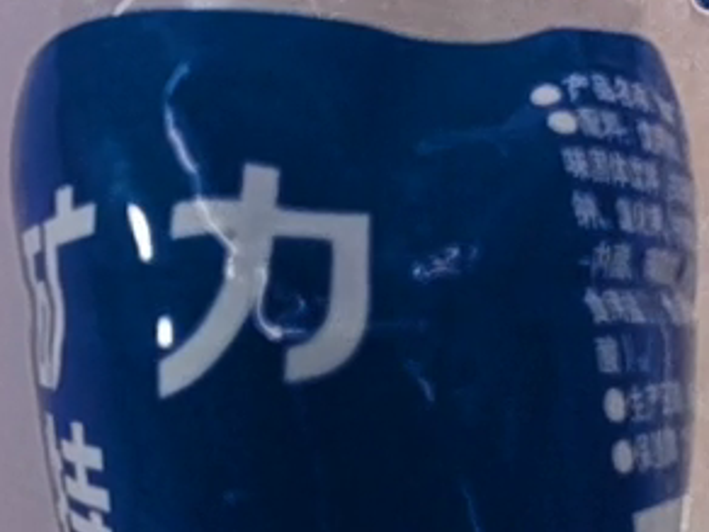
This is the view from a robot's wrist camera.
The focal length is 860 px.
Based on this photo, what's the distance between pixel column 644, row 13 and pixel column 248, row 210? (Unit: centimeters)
45 centimeters
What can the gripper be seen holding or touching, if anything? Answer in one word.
Nothing
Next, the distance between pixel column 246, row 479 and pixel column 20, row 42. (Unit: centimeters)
67 centimeters
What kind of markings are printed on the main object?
white Chinese characters
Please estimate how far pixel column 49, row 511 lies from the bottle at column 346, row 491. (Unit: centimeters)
65 centimeters
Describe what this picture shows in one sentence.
A close-up of what looks like a plastic bottle with a shiny dark blue label bearing large and small white Chinese characters, against a pale greyish background.
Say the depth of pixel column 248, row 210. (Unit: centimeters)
5 centimeters
